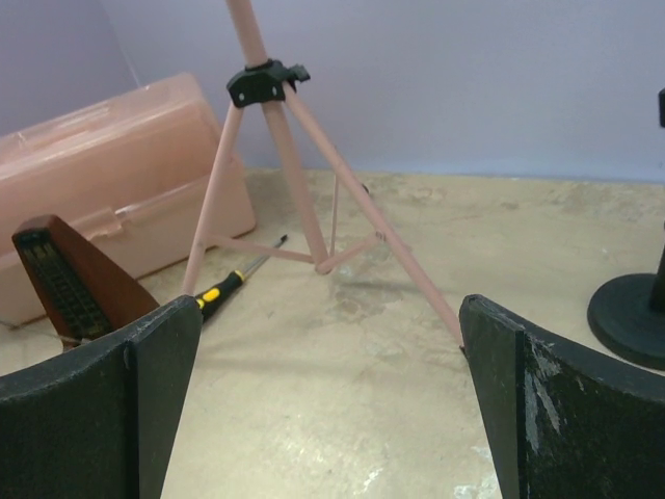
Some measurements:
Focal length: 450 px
[request] Roughly how far is point 144,194 from point 540,141 in the actual scene?
[reply] Looks like 55.1 centimetres.
[request] Distance from camera: which is greater, point 436,111 or point 187,378?
[reply] Point 436,111 lies farther out.
[request] How far away from the viewer does point 9,478 sit?
[reply] Roughly 6.3 centimetres.
[request] Depth of point 540,141 from the viewer?
[reply] Somewhere near 64.0 centimetres.
[request] How far back from the lens is point 515,397?
[reply] Depth: 10.5 centimetres.
[request] From the viewpoint of this shot, is point 494,376 under 20 centimetres away?
[reply] Yes
[request] Straight-line distance, point 187,378 to point 9,478?
[reply] Approximately 7.3 centimetres.
